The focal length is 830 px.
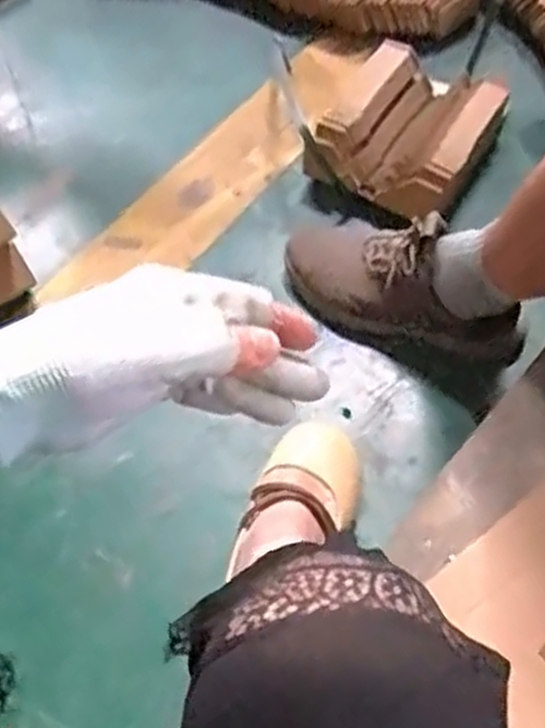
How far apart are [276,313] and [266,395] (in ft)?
0.135

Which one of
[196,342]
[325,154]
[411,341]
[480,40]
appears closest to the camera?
[196,342]

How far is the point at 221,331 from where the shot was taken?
0.337 metres

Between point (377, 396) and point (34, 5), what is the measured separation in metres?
0.723

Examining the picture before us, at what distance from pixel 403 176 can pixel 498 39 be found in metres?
0.309

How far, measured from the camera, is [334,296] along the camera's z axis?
2.821ft

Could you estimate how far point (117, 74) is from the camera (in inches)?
42.04

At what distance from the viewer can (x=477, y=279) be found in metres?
0.727

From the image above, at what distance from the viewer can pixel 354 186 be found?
0.951m

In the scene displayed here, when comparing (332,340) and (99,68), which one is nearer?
(332,340)

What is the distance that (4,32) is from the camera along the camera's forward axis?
3.724 ft

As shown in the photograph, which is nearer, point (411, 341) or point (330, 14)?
point (411, 341)

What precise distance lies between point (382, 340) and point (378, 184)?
188mm

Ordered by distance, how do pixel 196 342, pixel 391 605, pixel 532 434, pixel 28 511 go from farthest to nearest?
pixel 28 511 → pixel 532 434 → pixel 196 342 → pixel 391 605

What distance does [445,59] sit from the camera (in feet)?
3.576

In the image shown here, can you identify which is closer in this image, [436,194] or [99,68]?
[436,194]

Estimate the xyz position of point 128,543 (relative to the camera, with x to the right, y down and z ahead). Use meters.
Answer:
(-0.130, 0.162, 0.743)

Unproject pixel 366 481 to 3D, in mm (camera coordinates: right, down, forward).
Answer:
(92, 115, 801)

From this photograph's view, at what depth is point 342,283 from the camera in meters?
0.858

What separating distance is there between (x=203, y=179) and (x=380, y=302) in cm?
29.5

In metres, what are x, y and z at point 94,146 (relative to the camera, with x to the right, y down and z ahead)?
(-0.212, -0.258, 1.033)

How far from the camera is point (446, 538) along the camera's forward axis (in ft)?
2.030

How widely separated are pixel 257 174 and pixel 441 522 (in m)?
0.527
